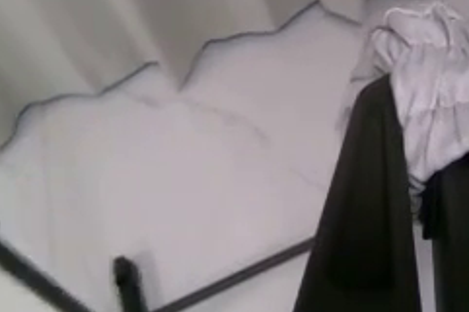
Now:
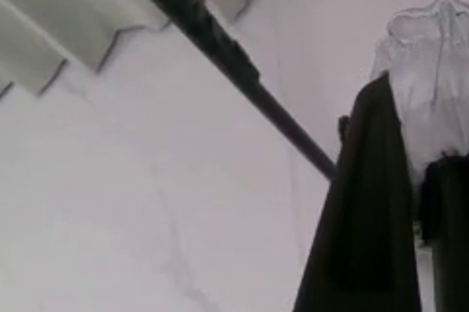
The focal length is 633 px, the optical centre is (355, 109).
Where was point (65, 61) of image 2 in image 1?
out of view
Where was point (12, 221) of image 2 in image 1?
out of view
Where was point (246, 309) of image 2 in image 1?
out of view
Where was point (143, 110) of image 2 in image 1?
out of view
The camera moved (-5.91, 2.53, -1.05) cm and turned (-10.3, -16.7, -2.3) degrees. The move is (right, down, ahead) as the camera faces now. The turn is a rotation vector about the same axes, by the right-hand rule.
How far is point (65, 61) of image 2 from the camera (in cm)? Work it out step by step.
Match in image 1: out of view, so can't triangulate
Depth by eye ≈ 158.9 cm
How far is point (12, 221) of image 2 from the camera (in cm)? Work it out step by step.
Match in image 1: out of view, so can't triangulate
Depth by eye ≈ 140.5 cm
